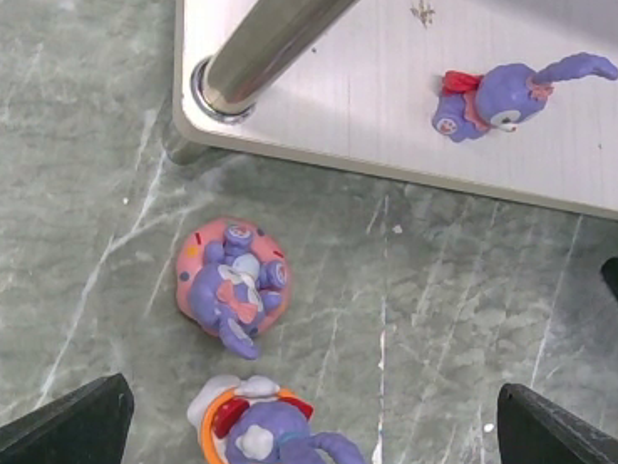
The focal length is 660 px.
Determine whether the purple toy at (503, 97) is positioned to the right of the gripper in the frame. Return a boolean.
true
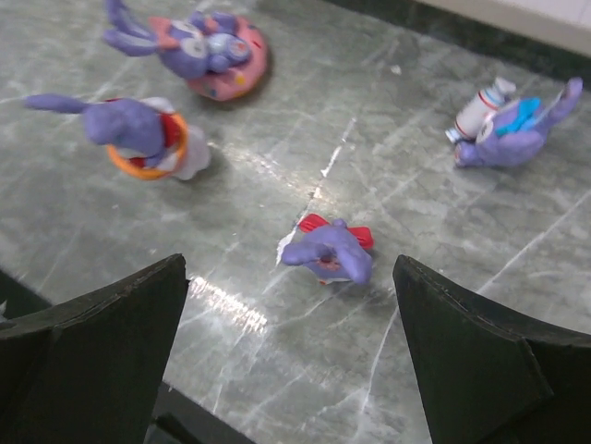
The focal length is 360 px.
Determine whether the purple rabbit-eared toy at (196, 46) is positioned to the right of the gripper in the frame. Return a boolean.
false
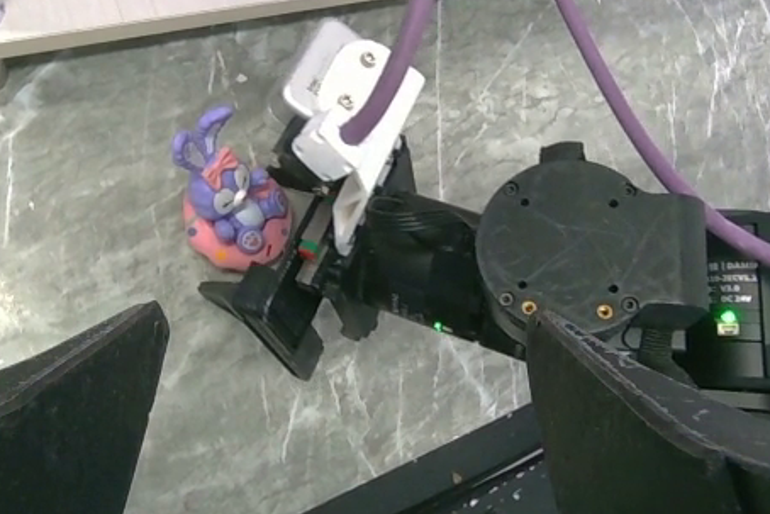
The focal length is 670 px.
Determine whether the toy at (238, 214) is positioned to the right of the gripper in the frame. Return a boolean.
false
